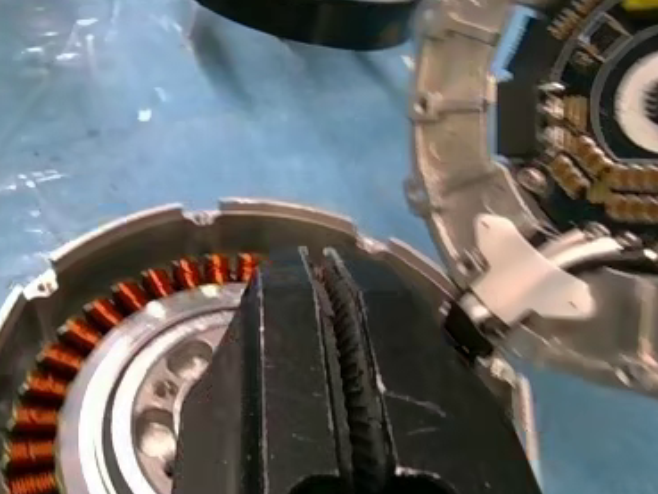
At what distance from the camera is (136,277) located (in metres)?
0.141

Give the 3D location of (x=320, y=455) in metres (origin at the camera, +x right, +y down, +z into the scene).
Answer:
(-0.001, 0.018, 0.062)

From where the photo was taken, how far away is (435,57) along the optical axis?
141 millimetres

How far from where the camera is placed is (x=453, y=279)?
0.458ft

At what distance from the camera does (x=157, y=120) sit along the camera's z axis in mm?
217

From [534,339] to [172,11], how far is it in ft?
0.628

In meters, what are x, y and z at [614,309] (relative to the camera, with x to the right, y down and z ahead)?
(0.045, 0.010, 0.121)

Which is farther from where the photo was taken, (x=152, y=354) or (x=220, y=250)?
(x=220, y=250)

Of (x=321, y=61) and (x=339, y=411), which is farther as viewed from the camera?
(x=321, y=61)

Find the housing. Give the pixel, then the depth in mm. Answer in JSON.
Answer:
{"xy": [54, 437], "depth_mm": 117}

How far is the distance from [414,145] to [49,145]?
0.386 ft

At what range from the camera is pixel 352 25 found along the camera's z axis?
22.2 cm

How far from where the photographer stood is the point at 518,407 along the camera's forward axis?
0.127m

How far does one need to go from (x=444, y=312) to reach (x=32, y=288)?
0.258 ft

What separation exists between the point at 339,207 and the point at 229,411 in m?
0.135

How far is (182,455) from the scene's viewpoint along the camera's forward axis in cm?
6.8

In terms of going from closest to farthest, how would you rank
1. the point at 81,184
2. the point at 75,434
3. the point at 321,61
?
the point at 75,434 → the point at 81,184 → the point at 321,61

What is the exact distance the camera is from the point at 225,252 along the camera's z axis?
148 mm
